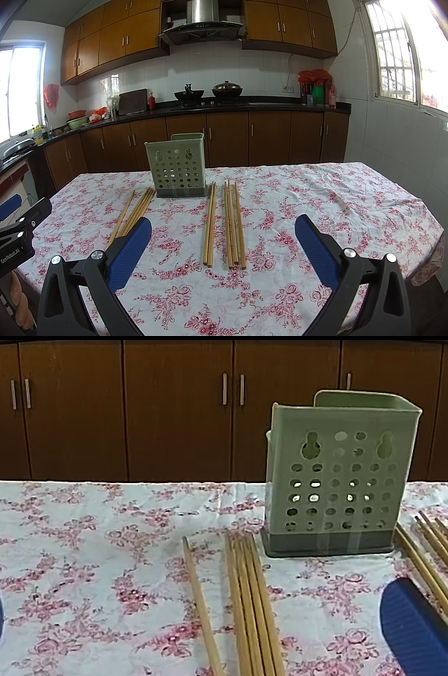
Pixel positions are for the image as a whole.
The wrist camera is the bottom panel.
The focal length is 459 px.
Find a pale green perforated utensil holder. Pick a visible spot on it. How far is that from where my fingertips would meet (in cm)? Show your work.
Where the fingertips would meet: at (192, 578), depth ≈ 13.1 cm
Pale green perforated utensil holder: at (338, 480), depth ≈ 39.0 cm
Ahead = object depth - fingertip depth = 39.0 - 13.1 = 25.9 cm
Right of the fingertips ≈ 12.9 cm
Down from the fingertips ≈ -1.6 cm
Total distance = √(ahead² + right² + down²) = √(25.9² + 12.9² + (-1.6)²) = 29.0 cm
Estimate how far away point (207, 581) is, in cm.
38.2
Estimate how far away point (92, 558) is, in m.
0.41
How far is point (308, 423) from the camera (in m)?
0.37
